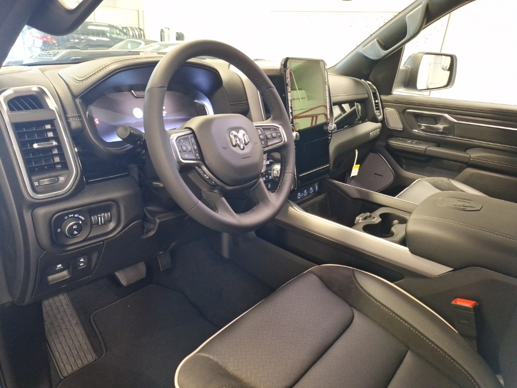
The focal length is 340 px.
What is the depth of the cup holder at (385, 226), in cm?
96.5
